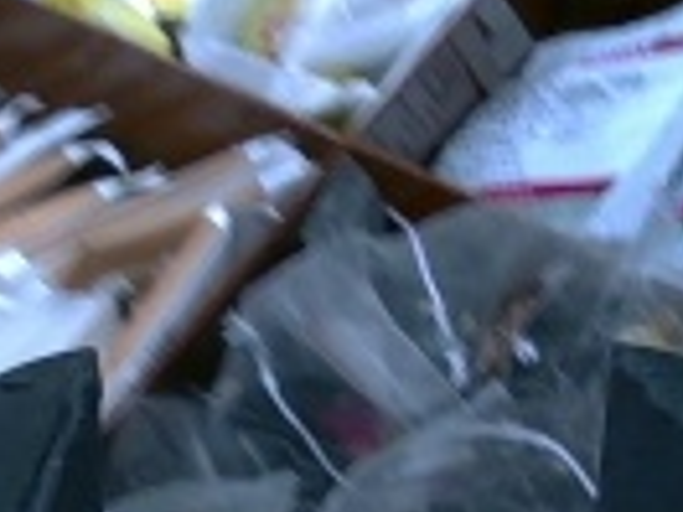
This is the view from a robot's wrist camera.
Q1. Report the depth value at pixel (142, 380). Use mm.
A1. About 171 mm from the camera.

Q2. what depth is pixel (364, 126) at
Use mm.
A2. Approximately 218 mm.

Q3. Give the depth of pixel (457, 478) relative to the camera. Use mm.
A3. The depth is 163 mm.

